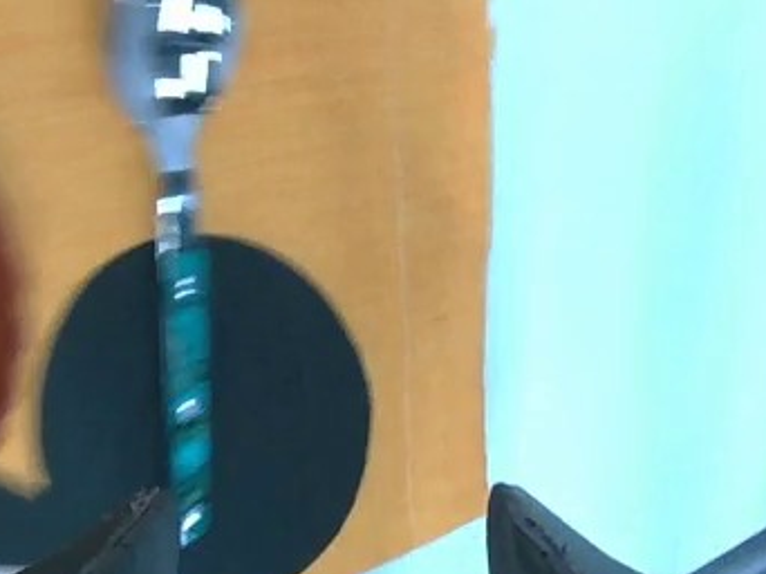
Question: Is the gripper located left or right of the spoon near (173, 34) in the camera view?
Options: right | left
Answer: right

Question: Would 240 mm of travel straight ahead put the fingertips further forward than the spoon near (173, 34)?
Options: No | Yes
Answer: Yes

